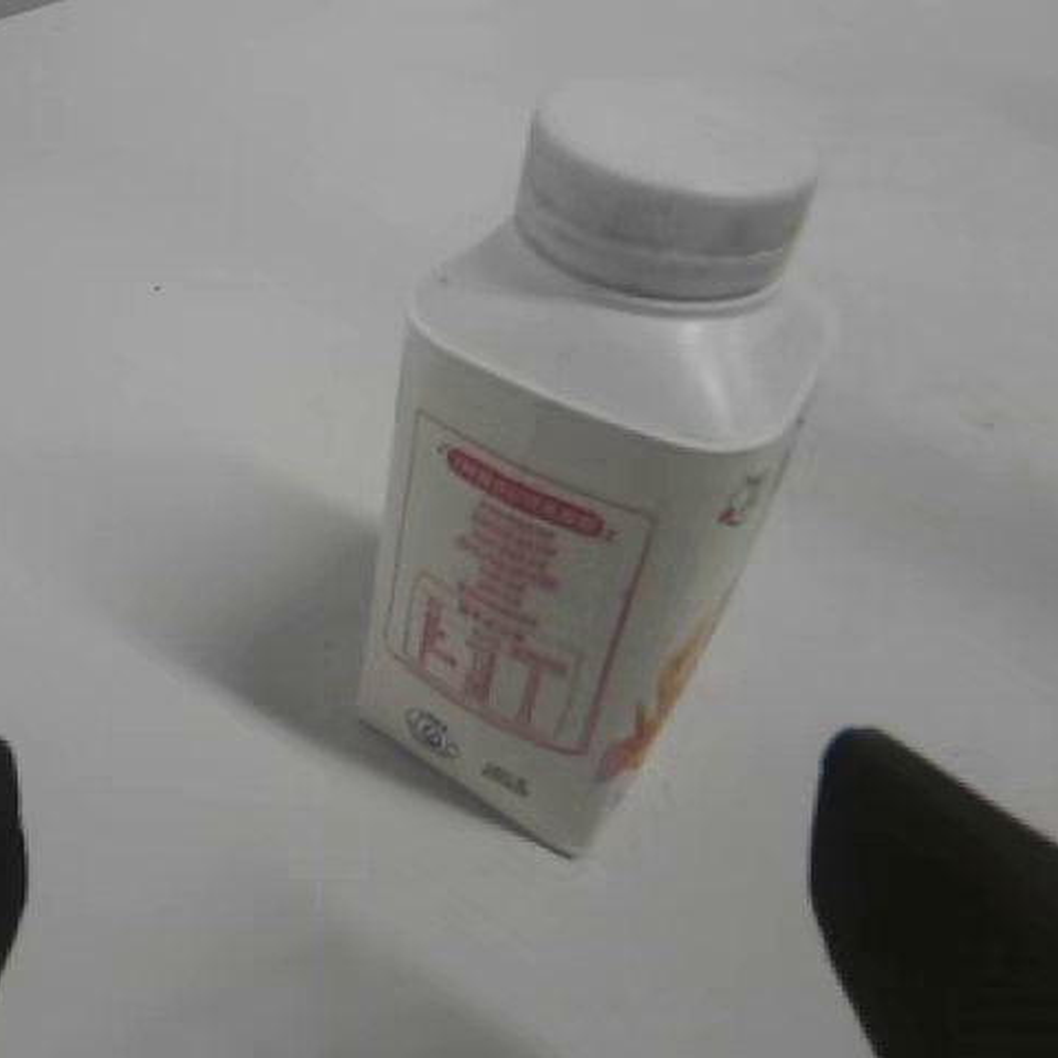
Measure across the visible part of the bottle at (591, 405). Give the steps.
Real size ≈ 12.2 cm
Endpoints: (432, 763), (727, 103)
Apparent size = √((727 − 432)² + (763 − 103)²) = 723 px
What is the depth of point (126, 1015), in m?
0.166
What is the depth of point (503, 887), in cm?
19.0
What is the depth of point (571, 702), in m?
0.175
